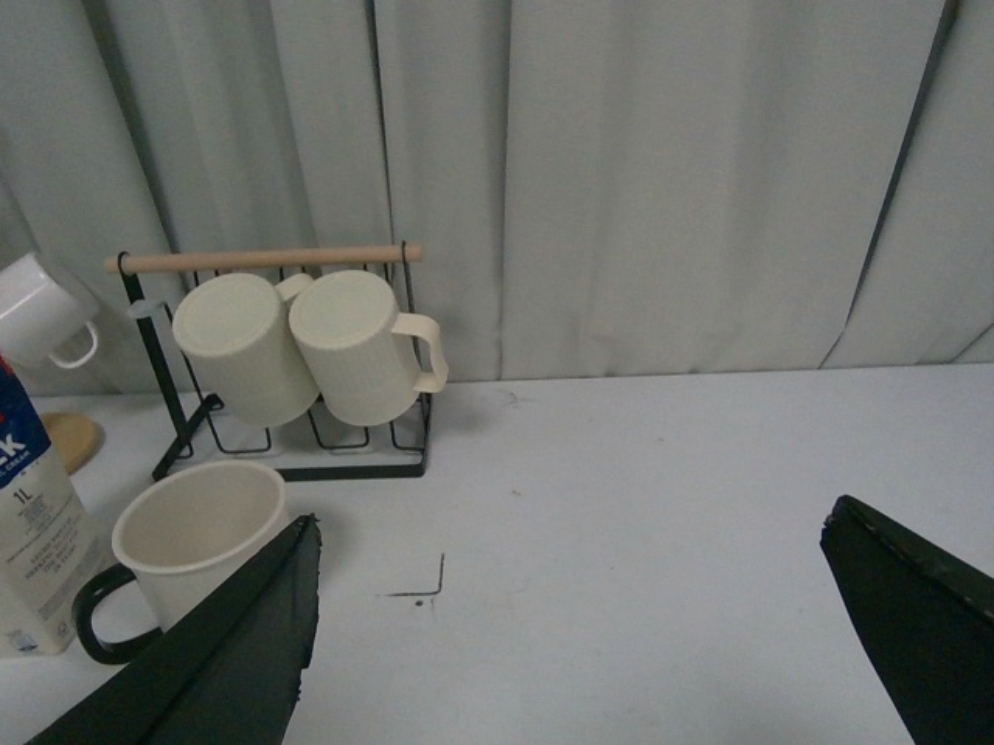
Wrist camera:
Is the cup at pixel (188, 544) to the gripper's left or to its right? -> left
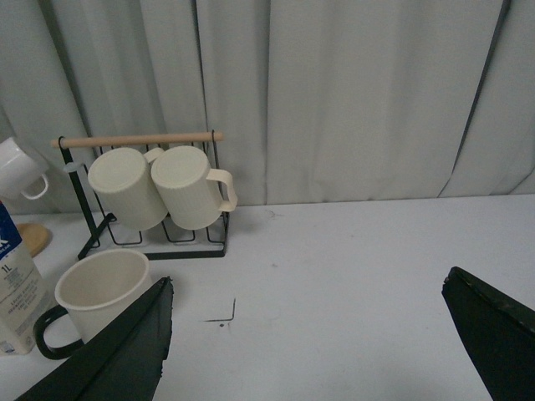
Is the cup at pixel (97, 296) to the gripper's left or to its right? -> left
